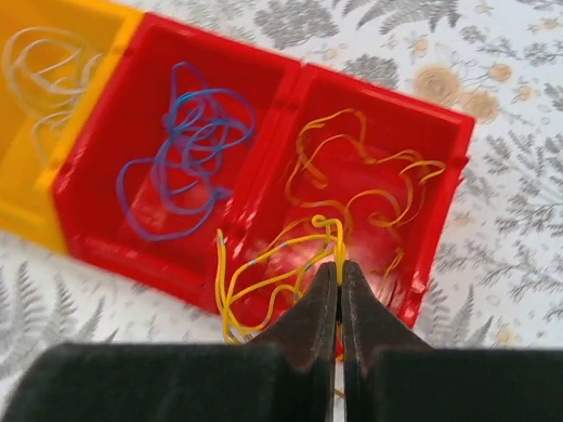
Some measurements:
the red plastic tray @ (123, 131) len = 179 mm
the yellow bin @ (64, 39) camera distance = 347 mm
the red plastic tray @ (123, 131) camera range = 300 mm
